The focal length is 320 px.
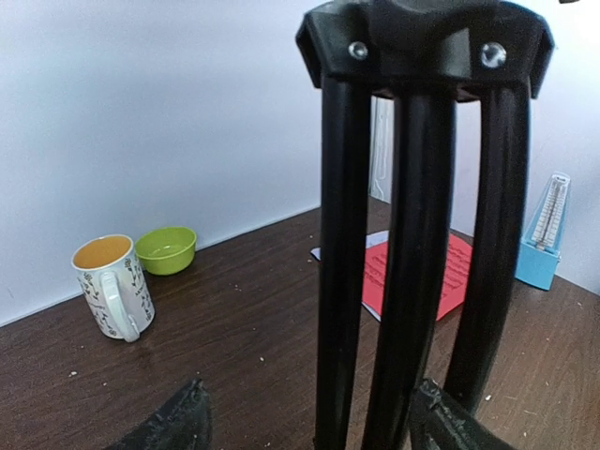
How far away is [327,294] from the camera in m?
0.086

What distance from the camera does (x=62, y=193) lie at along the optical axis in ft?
1.303

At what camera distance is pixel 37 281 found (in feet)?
1.316

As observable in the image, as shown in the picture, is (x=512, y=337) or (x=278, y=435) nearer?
(x=278, y=435)

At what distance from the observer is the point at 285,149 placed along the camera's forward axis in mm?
671

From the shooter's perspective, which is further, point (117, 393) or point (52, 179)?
point (52, 179)

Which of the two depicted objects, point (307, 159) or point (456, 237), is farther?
point (307, 159)

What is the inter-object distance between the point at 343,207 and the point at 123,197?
1.688 ft

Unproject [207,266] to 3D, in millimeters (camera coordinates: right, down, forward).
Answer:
(-174, 56, 525)

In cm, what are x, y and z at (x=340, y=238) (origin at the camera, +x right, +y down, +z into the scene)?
(0.8, 0.1, 8.0)

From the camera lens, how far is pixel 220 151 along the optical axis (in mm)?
571

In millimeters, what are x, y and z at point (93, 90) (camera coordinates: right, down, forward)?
(-333, -223, 377)

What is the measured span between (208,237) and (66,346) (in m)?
0.347

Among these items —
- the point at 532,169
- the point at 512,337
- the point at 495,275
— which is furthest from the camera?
the point at 532,169

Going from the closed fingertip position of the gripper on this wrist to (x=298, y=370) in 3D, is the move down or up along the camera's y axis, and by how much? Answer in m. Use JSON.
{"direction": "down", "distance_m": 0.104}

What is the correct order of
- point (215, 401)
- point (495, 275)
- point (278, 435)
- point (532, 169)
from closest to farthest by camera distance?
1. point (495, 275)
2. point (278, 435)
3. point (215, 401)
4. point (532, 169)

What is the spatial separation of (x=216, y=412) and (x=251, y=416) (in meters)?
0.039

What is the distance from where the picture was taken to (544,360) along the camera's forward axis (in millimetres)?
323

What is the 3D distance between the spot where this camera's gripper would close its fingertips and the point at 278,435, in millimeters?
229

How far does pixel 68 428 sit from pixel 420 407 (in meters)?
0.370

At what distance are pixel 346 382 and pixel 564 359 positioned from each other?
43.2 cm

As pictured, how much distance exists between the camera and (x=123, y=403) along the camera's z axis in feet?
0.913

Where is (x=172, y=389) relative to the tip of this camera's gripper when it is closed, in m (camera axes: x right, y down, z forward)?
(-0.156, 0.123, 0.213)

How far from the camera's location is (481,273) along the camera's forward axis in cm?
6.6

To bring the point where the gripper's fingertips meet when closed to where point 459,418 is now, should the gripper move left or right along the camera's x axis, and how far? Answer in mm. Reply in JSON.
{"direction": "right", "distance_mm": 38}

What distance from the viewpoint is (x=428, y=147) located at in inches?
2.40

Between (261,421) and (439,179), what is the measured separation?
1.005ft
